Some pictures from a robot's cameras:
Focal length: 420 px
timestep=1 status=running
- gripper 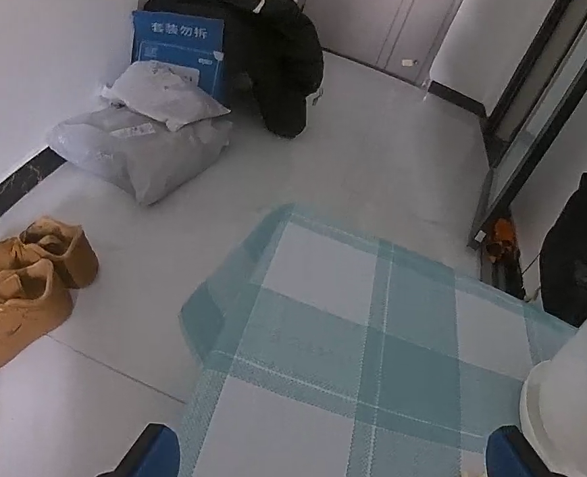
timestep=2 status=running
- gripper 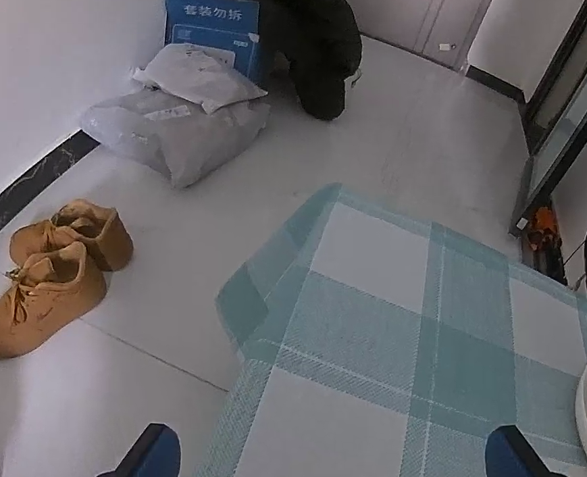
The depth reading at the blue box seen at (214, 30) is 105.9 cm.
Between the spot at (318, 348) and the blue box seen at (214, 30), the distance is 109.5 cm.
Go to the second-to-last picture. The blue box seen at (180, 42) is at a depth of 106.3 cm.
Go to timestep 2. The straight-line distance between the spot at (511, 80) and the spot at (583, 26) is 64.0 cm.
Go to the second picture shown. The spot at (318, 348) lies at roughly 21.2 cm from the camera.
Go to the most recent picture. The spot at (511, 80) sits 206.8 cm from the camera.
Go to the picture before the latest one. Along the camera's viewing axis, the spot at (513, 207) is 124.3 cm out.
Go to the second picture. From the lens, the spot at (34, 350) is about 59.4 cm away.
